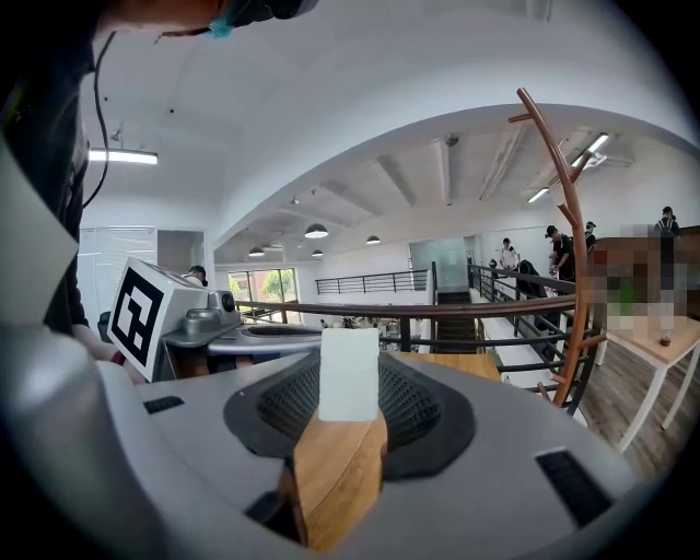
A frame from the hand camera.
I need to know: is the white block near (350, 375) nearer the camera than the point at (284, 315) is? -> yes
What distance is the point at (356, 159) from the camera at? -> I'd estimate 1.13 meters.
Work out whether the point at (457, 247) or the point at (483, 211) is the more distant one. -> It's the point at (457, 247).
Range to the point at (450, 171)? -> I'd say 3.39 meters.
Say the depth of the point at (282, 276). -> Roughly 6.86 meters from the viewpoint.
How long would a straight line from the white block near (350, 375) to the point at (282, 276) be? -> Roughly 7.40 meters.
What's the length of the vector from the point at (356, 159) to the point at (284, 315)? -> The distance is about 1.61 meters.
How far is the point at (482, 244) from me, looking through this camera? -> Looks like 5.21 meters.
